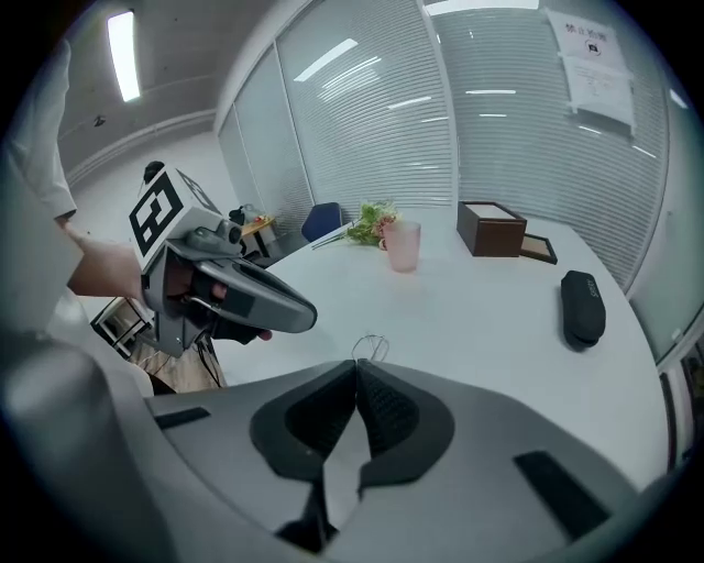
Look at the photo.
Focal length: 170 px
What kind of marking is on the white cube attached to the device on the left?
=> It has a black and white square pattern that looks like a tracking marker.
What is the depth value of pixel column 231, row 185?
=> Around 2.209 meters
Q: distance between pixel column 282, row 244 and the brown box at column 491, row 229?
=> Around 2.288 meters
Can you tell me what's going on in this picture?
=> A gripper's view shows a white table holding a cup, some flowers, a box and a dark case, while a person at the left holds another gripper device.
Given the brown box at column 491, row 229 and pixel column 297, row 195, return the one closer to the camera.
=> The brown box at column 491, row 229
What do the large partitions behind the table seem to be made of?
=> Glass, with blinds
